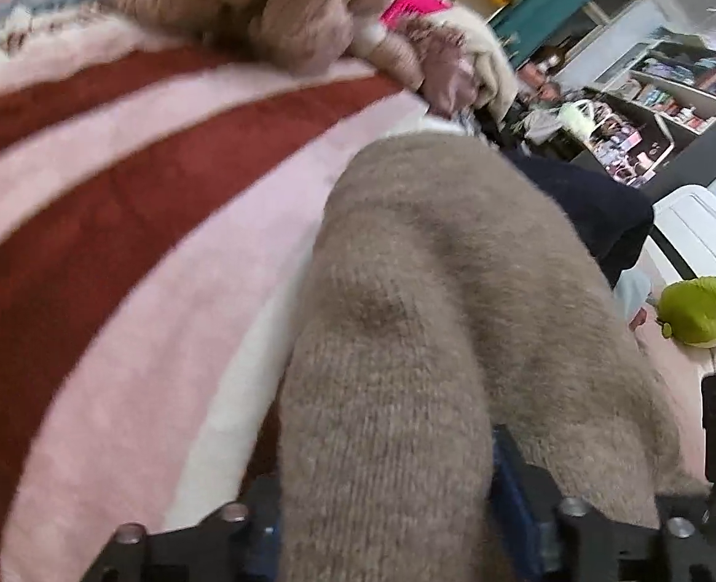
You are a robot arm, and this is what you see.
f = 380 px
### How much distance lies between the dark navy garment seen at 595,208 and the green plush toy seen at 699,312, point to point? Roughly is fine.
29 inches

### how far between the beige-brown knitted garment seen at 404,355 and point 106,155
Roughly is fine.
8 inches

### Taking point 106,155 as the reference, how far behind it is point 664,276 in depth? Roughly is fine.
35 inches

### how far away is the dark navy garment seen at 595,208 from the camera in this shot
Roughly is fine.
11 inches

### How much extra depth does point 613,50 have over the green plush toy seen at 699,312? Roughly is fine.
55 inches

